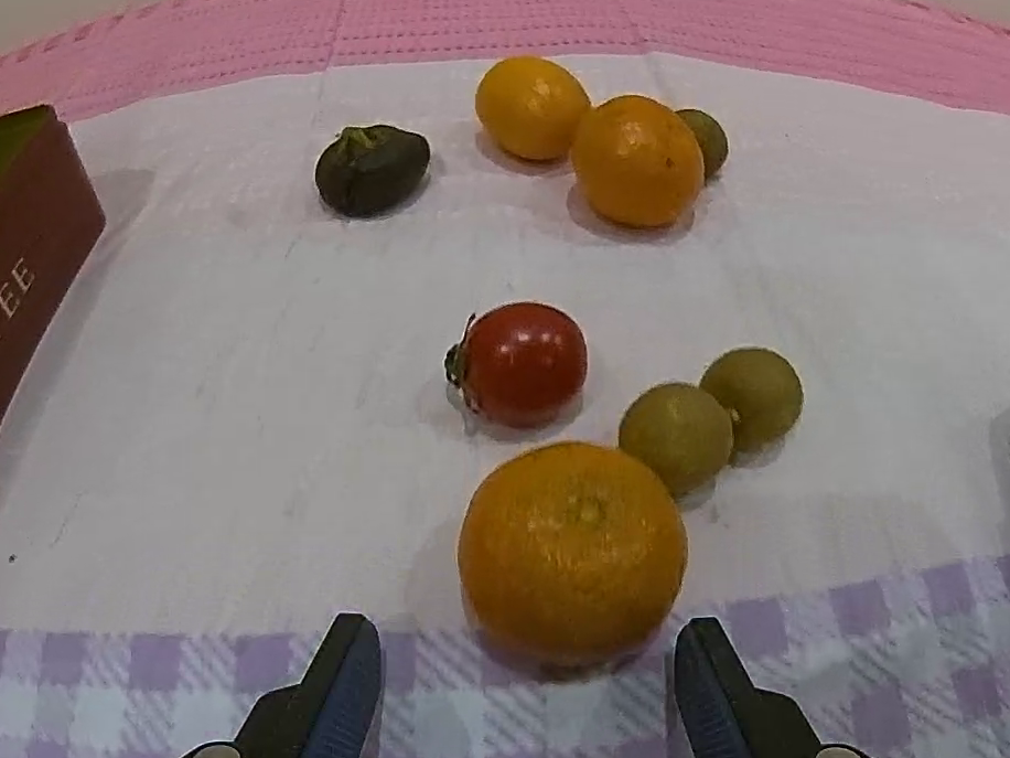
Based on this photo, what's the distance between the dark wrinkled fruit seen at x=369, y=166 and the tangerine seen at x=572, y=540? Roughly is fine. 139 mm
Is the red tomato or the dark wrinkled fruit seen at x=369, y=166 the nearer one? The red tomato
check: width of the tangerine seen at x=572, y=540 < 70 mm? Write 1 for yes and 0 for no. 1
